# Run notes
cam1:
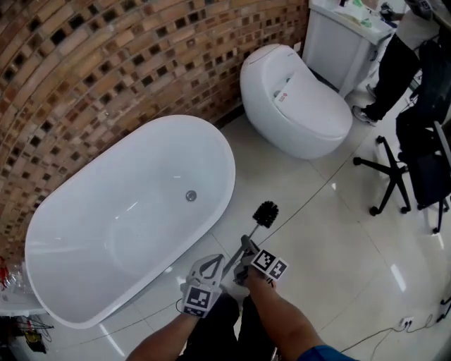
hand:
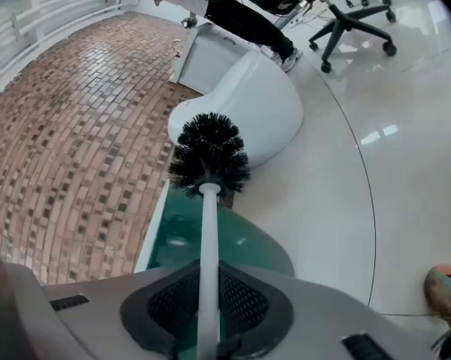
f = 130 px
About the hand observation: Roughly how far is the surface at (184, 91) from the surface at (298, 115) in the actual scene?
Approx. 99.9 cm.
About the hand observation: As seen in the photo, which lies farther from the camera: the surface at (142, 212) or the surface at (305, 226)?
The surface at (142, 212).
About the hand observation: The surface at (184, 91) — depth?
Approx. 111.0 cm.
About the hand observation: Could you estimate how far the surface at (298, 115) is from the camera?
Approx. 65.4 cm.
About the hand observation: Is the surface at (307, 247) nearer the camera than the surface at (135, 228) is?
Yes.
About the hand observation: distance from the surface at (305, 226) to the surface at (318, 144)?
Approx. 38.9 cm.
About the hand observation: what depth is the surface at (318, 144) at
Approx. 58.2 cm.
